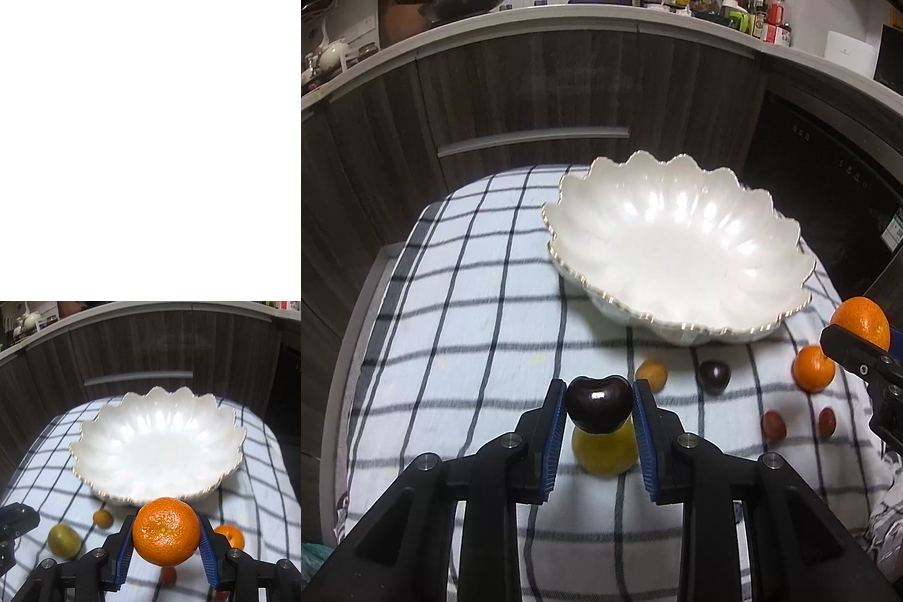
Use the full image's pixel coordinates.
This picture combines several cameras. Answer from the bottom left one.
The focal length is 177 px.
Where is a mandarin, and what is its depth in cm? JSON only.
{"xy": [166, 531], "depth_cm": 9.2}
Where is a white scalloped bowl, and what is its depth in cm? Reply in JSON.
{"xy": [230, 434], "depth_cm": 27.5}
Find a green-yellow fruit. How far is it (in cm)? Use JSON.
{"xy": [64, 540], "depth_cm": 18.2}
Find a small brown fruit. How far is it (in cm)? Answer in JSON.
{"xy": [102, 518], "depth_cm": 22.5}
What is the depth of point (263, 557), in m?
0.175
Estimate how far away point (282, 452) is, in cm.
66.5
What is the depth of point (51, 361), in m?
0.687
